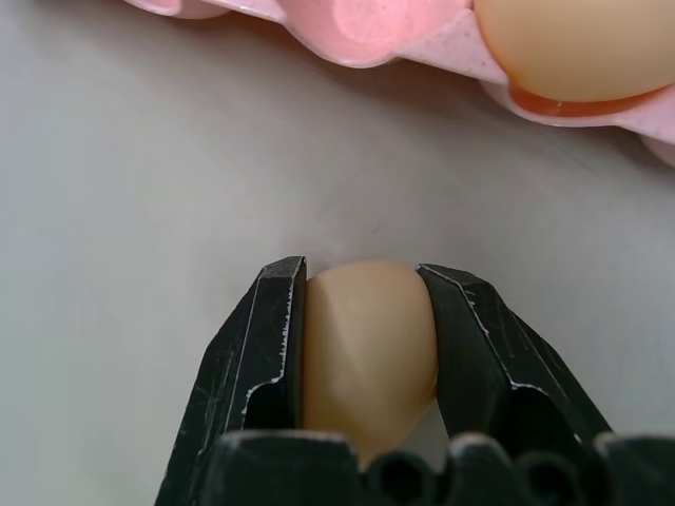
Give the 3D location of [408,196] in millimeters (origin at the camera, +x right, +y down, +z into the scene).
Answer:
(20, -14, 111)

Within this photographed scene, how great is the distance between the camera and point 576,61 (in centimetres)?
7.6

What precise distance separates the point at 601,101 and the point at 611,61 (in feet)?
0.03

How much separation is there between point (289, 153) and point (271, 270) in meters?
0.04

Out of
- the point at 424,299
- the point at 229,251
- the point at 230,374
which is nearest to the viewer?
the point at 230,374

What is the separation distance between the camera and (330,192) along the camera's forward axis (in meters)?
0.11

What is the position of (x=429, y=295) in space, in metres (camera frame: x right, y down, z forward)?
(0.022, 0.010, 0.093)

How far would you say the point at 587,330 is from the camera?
4.09 inches

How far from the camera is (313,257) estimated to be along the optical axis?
0.355ft

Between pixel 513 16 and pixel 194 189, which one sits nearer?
pixel 513 16

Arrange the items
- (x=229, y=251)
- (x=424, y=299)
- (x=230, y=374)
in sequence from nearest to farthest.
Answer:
(x=230, y=374) < (x=424, y=299) < (x=229, y=251)

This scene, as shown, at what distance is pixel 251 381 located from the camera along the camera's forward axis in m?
0.06

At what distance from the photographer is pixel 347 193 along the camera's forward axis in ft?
0.37

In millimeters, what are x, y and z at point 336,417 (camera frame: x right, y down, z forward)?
(1, 30, 74)

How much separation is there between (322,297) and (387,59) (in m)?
0.05

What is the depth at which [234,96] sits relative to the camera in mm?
118

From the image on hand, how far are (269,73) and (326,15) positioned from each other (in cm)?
2.9

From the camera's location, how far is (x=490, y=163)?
112mm

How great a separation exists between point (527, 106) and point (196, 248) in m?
0.09

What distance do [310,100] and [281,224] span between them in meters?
0.04

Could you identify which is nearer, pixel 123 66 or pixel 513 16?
pixel 513 16

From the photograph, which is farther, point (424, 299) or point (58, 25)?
point (58, 25)

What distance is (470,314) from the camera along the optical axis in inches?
2.78
